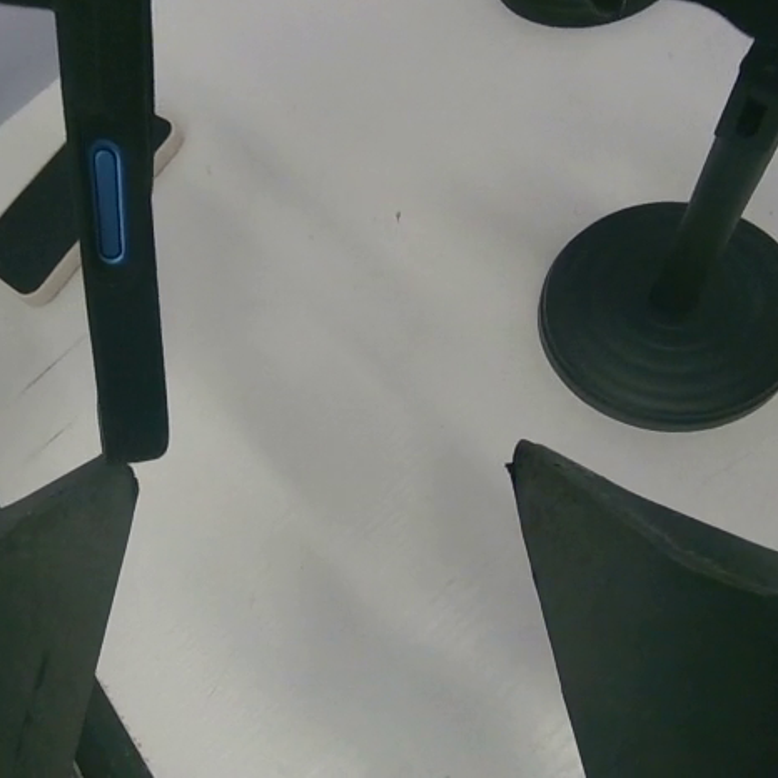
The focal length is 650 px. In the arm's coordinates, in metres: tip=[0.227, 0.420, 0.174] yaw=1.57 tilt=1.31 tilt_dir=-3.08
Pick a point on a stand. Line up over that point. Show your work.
Stand: pixel (673, 309)
Where the gripper would land: (417, 566)
Offset right in the image ≈ 0.122 m
Offset up in the image ≈ 0.101 m
Image right, in the arm's axes = (cos(yaw), sin(yaw)) = (cos(1.57), sin(1.57)) = (0.001, 1.000)
Image up, in the arm's axes = (-sin(yaw), cos(yaw)) = (-1.000, 0.001)
Move = offset right × image right + offset up × image up = 0.122 × (0.001, 1.000) + 0.101 × (-1.000, 0.001) = (-0.101, 0.122) m
Goal = tip + move = (0.227, 0.420) + (-0.101, 0.122) = (0.126, 0.542) m
Distance to move = √((-0.101)² + 0.122²) = 0.158 m
Lined up before moving (within 0.02 m)? 0.158 ≥ 0.02, so no
